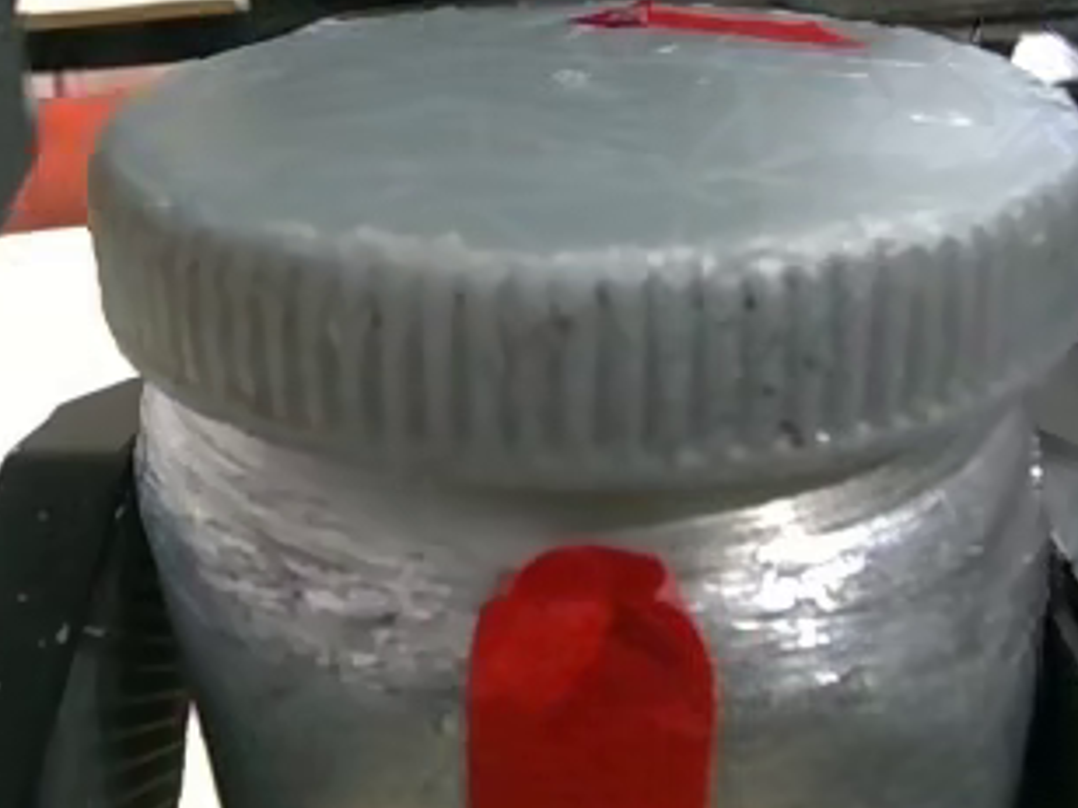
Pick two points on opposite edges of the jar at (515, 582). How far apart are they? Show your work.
Physical span ~ 4.2 cm
Opposite edges: (166, 582), (1044, 582)
Span in the image = 1044 - 166 = 878 px
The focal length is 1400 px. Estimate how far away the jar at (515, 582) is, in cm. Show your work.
Depth = focal length * physical span / span in the image = 1400 * 4.2 / 878 = 6.7 cm
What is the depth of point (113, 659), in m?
0.071
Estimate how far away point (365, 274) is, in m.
0.055
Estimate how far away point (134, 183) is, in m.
0.063
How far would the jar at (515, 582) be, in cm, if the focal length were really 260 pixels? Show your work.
Depth = focal length * physical span / span in the image = 260 * 4.2 / 878 = 1.2 cm
